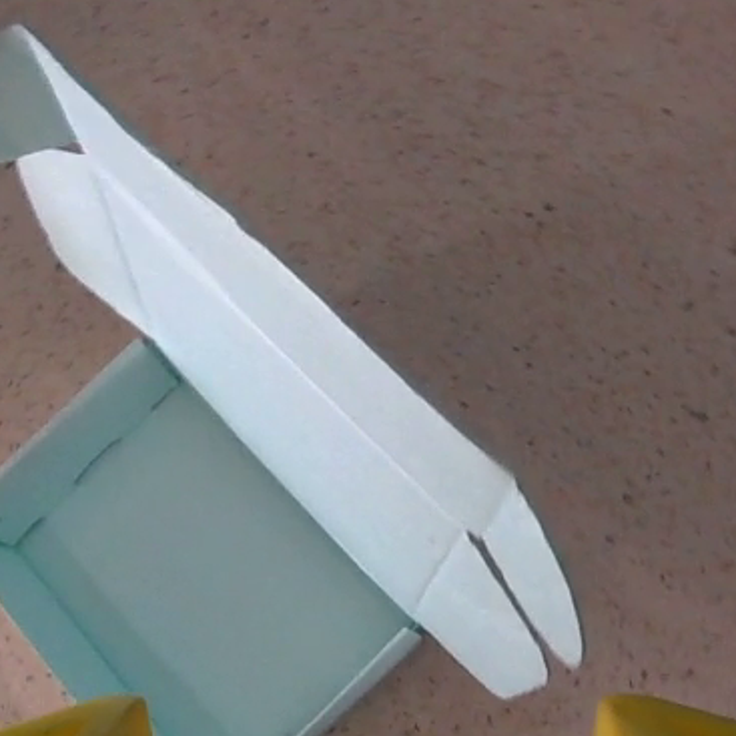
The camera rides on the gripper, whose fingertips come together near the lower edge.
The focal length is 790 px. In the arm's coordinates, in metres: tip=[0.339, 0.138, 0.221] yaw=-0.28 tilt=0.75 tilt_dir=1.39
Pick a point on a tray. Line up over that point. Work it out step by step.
Tray: at (217, 556)
Going straight down, the gripper lands at: (421, 691)
Gap right in the picture ~ -0.080 m
Gap up in the picture ~ 0.052 m
Picture right, in the arm's axes = (cos(yaw), sin(yaw)) = (cos(-0.28), sin(-0.28)) = (0.961, -0.276)
Picture up, in the arm's axes = (-sin(yaw), cos(yaw)) = (0.276, 0.961)
Move = gap right * picture right + gap up * picture up = -0.080 * (0.961, -0.276) + 0.052 * (0.276, 0.961) = (-0.063, 0.072) m
Target = tip + move = (0.339, 0.138) + (-0.063, 0.072) = (0.276, 0.210) m
Length of the move = sqrt((-0.063)**2 + 0.072**2) = 0.096 m
Lined up before moving (within 0.02 m)? 0.096 >= 0.02, so no
